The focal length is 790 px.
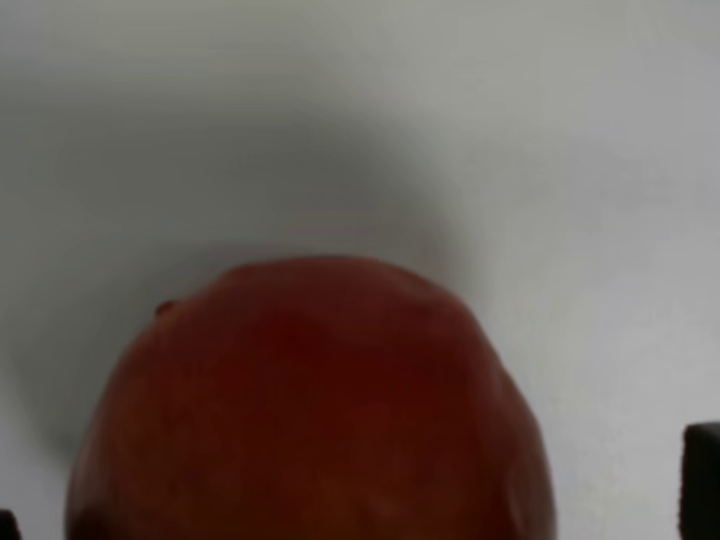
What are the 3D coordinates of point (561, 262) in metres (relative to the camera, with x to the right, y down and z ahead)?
(0.038, -0.001, 0.150)

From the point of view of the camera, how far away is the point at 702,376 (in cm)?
15.6

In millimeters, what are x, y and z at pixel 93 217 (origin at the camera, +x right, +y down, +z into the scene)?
(-47, -9, 141)

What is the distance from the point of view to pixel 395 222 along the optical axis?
0.146 meters

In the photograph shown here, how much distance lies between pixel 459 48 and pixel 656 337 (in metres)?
0.067

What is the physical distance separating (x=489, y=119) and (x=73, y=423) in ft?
0.308

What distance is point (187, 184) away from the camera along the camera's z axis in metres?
0.142

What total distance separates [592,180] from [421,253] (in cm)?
3.5

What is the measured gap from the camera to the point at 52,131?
139 millimetres

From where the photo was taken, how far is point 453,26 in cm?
14.2

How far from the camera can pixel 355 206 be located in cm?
14.5

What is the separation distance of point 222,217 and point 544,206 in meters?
0.060

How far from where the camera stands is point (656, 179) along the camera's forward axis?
0.149m

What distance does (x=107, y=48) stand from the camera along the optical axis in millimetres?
138

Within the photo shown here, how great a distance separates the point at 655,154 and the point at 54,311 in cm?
11.4

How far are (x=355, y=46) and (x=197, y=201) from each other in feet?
0.129

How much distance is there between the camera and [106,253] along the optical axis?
142 mm

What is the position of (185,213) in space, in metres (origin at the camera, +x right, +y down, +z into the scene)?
(-0.031, -0.010, 0.143)
